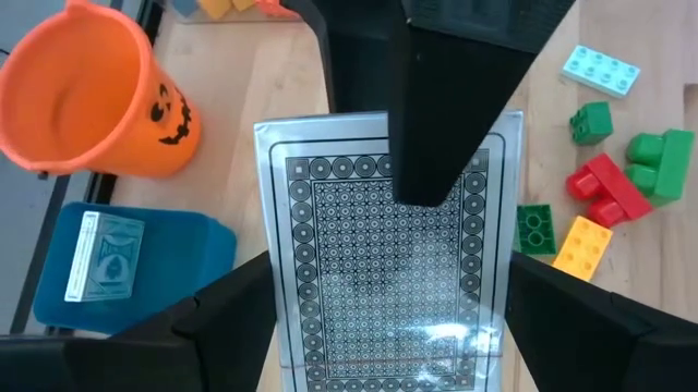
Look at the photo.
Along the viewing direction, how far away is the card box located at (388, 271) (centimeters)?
roughly 9.5 cm
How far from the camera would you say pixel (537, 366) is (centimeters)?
roughly 8.3 cm
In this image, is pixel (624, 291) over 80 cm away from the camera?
no
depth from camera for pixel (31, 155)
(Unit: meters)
roughly 0.325 m
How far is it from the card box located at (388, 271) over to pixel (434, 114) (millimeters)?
roughly 44 mm
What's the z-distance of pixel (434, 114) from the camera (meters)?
roughly 0.070 m
